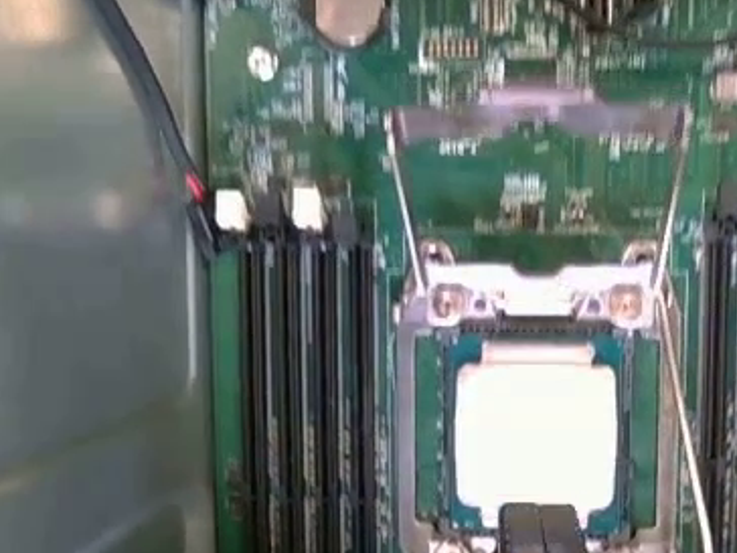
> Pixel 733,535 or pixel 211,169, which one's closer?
Between pixel 733,535 and pixel 211,169, the nearer to the camera turns out to be pixel 733,535.
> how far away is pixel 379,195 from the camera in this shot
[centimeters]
By my estimate, pixel 379,195 is 22.2 centimeters from the camera.
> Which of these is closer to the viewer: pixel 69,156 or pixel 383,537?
For pixel 69,156 versus pixel 383,537, closer to the camera is pixel 69,156.
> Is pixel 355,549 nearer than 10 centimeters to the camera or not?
no
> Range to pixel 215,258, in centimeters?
In camera coordinates, pixel 215,258 has a depth of 22.9 centimeters.
